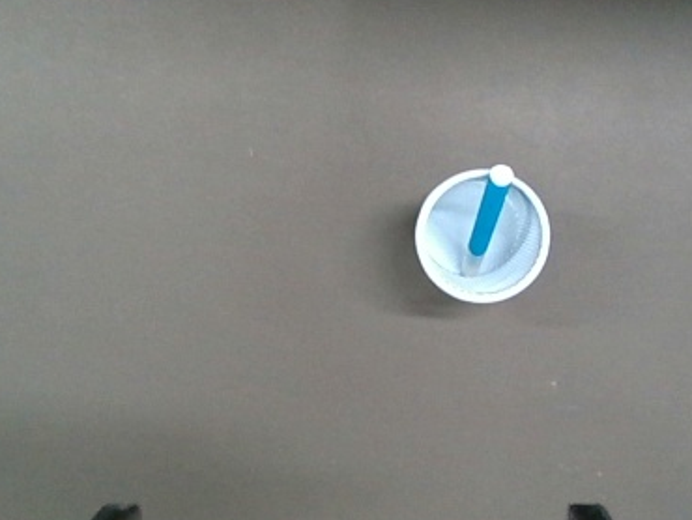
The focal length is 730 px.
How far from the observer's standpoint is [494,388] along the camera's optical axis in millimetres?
585

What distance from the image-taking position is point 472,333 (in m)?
0.584

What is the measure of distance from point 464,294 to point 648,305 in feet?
0.610

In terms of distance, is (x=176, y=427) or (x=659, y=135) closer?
(x=659, y=135)

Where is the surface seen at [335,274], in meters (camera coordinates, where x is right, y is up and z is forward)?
(-0.008, -0.012, 0.589)

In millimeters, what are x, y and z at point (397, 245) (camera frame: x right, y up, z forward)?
(42, 11, 584)

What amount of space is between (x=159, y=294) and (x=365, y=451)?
8.37 inches

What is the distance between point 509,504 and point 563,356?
13.2 cm

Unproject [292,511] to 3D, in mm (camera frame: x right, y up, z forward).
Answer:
(-44, -211, 605)

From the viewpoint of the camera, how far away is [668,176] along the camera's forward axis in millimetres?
563

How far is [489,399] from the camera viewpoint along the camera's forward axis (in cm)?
58.6

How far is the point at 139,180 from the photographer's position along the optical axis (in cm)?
59.6

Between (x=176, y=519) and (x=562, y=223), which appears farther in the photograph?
(x=176, y=519)

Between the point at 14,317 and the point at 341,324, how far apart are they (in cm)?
27.1

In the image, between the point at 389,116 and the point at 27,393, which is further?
the point at 27,393

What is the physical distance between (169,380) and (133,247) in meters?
0.113

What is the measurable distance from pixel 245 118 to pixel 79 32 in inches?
5.89

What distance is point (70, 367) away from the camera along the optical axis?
61.1 centimetres

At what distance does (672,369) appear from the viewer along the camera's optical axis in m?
0.573

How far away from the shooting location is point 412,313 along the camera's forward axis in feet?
1.924

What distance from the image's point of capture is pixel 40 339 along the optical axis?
611mm
